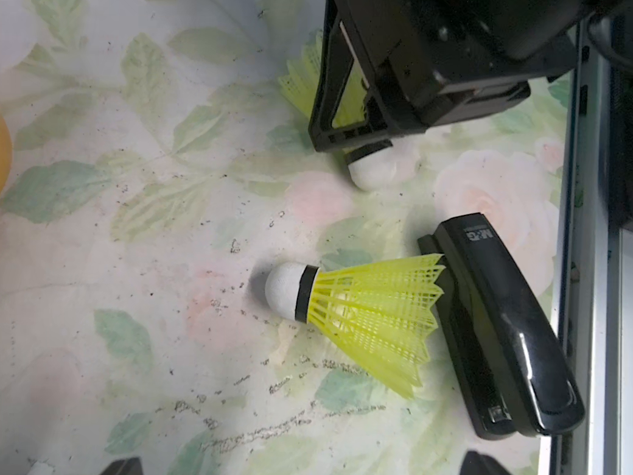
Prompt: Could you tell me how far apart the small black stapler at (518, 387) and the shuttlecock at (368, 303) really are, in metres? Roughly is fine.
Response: About 0.07 m, straight-line.

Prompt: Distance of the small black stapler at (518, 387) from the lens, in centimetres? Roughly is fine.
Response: The depth is 18 cm.

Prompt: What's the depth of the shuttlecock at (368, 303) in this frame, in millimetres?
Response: Its depth is about 181 mm.

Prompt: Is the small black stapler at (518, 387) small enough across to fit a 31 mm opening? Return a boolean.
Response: False

